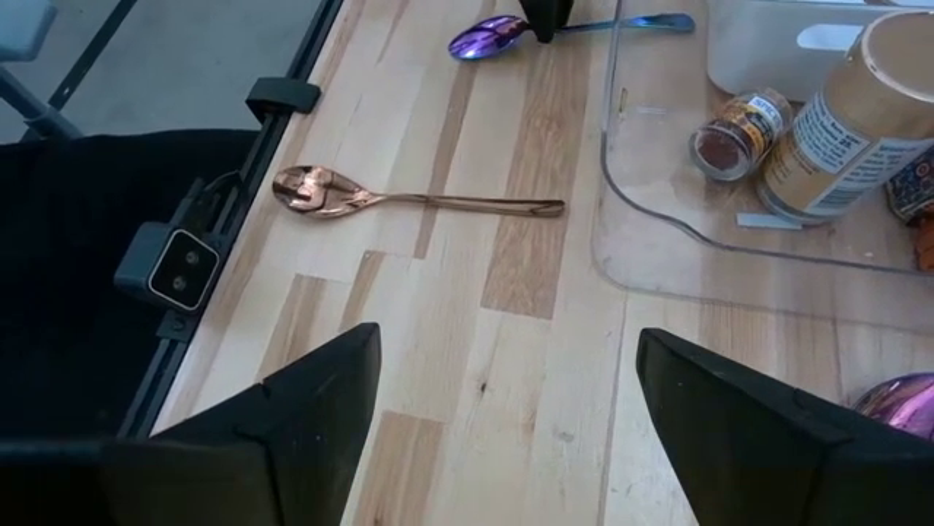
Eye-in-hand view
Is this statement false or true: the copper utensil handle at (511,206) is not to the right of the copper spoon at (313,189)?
false
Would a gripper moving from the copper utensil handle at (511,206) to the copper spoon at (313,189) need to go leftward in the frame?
yes
